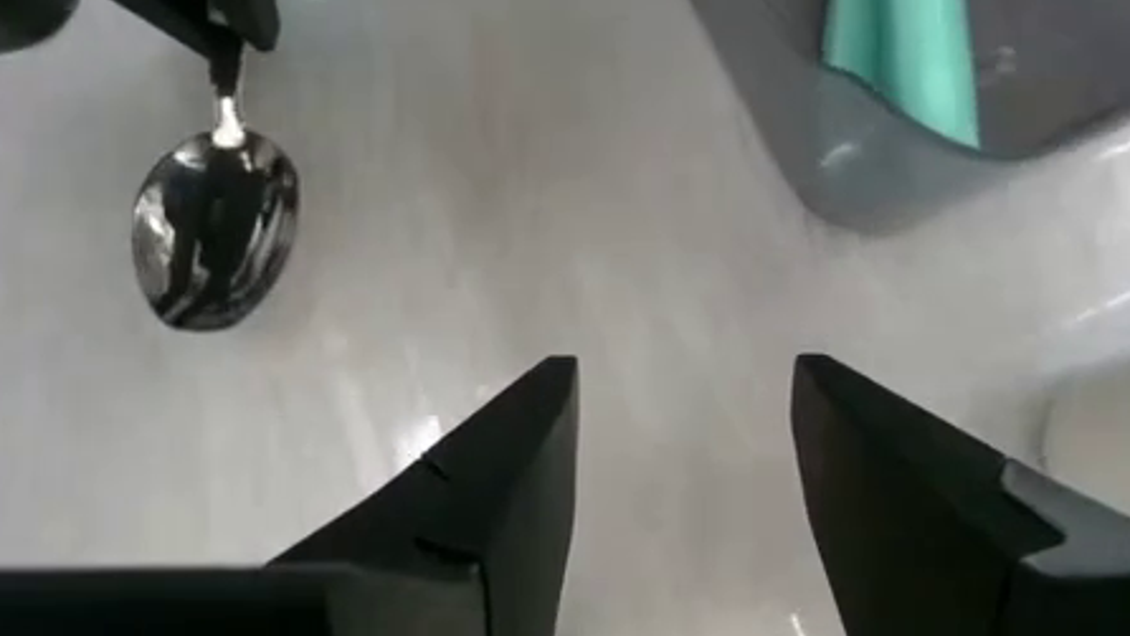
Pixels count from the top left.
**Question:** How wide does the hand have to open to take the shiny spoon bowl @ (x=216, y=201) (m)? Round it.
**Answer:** 0.05 m

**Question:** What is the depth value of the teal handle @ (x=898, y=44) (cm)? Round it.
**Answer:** 21 cm

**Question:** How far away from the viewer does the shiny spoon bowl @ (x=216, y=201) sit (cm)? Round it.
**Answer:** 21 cm

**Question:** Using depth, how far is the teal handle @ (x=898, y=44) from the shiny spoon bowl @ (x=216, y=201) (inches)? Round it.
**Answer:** 7 in

